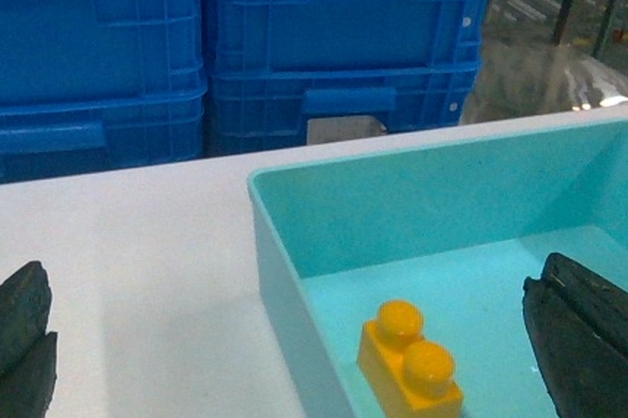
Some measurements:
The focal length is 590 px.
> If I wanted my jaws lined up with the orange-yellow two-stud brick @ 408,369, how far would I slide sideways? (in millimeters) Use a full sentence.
The horizontal offset in the image from the tool tip to the orange-yellow two-stud brick @ 408,369 is 77 mm to the right.
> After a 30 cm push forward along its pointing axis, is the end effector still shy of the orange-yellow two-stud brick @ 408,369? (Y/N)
N
